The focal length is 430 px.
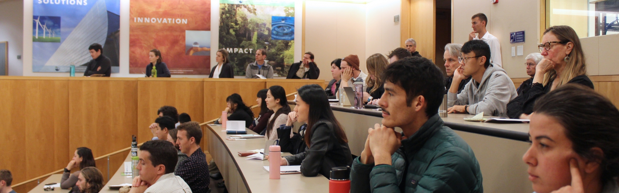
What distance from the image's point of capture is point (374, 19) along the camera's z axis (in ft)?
30.7

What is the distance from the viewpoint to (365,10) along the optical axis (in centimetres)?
973

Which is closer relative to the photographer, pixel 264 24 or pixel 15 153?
pixel 15 153

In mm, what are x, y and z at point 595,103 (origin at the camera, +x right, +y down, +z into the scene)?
(562, 14, 848)

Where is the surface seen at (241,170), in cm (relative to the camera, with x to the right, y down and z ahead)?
(-40, 44, 258)

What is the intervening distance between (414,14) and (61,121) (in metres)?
6.25

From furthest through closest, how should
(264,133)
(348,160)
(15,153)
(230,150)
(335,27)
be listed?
(335,27)
(15,153)
(264,133)
(230,150)
(348,160)

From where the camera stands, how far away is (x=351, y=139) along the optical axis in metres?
3.29

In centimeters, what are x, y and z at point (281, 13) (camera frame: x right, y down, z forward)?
(-60, -176, 914)

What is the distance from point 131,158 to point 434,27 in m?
5.43

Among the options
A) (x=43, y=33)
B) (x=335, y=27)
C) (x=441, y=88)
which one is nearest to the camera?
(x=441, y=88)

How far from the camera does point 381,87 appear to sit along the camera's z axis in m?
3.91

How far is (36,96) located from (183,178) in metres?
4.38

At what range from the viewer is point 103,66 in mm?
6914

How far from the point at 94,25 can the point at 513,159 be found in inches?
331

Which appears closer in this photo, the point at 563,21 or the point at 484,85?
the point at 484,85

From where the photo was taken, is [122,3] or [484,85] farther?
[122,3]

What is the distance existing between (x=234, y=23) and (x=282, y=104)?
192 inches

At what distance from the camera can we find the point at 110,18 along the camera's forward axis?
27.2 ft

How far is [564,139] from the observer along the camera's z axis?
0.87m

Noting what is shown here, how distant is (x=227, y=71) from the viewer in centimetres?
735

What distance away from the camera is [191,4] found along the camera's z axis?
340 inches

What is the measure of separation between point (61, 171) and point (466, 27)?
6.37 metres
